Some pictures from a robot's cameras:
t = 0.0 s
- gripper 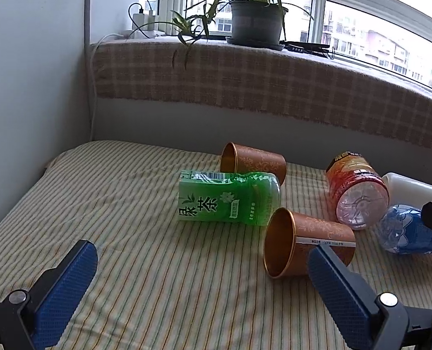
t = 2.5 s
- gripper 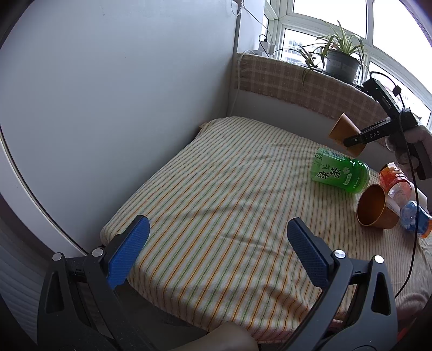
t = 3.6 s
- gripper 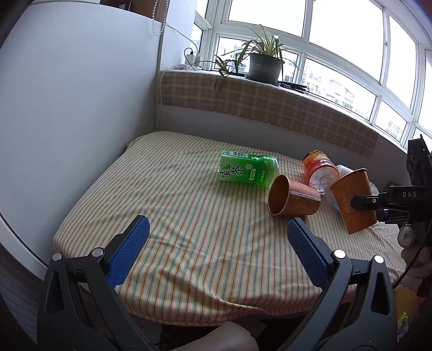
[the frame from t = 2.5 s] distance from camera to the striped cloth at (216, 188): 23.6 cm
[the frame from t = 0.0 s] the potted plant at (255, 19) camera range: 50.5 cm
